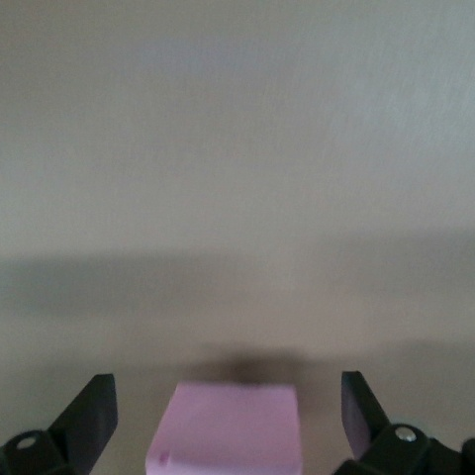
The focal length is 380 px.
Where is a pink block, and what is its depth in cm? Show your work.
Position in the image: (228, 426)
Endpoints: (157, 428), (299, 428)
Size in the image = 299 - 157 = 142 px
True size ≈ 6.1 cm
Distance = focal length · true size / size in the image = 380 · 6.1 / 142 = 16.3 cm
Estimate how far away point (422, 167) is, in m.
0.189
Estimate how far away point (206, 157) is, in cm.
19.3
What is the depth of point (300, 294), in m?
0.202
